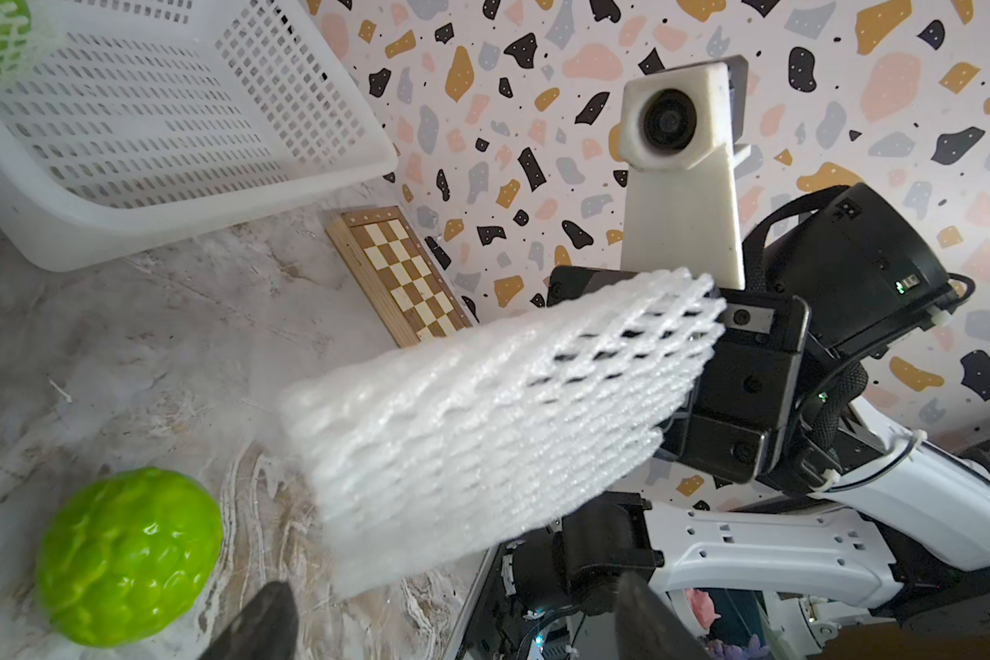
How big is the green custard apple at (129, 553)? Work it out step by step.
Physical size ≈ 6.8 cm
Edge pixels: (101, 481), (159, 630)
Apparent size = √((159 − 101)² + (630 − 481)²) = 160 px
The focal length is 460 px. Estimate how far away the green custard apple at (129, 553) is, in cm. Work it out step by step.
Distance from the camera = focal length × physical size / apparent size = 460 × 6.8 / 160 = 19.6 cm
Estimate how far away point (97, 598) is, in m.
0.19
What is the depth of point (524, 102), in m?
0.63
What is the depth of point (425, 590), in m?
0.39
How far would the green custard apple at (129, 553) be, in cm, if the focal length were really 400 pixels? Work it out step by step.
Distance from the camera = focal length × physical size / apparent size = 400 × 6.8 / 160 = 17.0 cm
